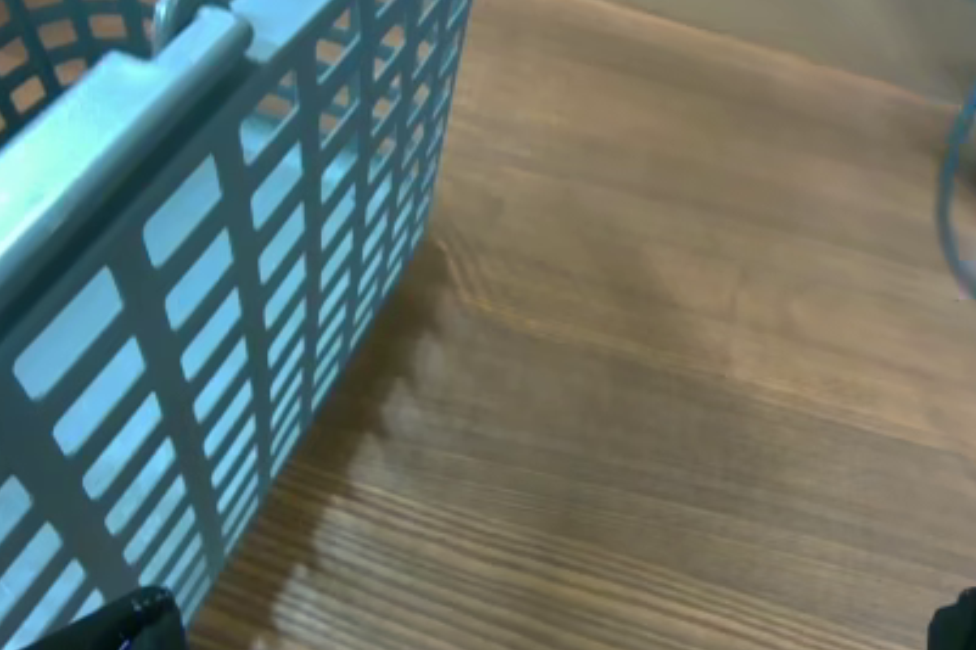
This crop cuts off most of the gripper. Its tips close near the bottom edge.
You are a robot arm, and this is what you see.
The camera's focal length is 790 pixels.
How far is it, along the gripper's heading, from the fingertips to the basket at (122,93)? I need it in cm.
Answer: 7.2
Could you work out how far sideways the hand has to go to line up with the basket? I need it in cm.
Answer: left 7.8
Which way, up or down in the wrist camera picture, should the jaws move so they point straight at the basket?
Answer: up
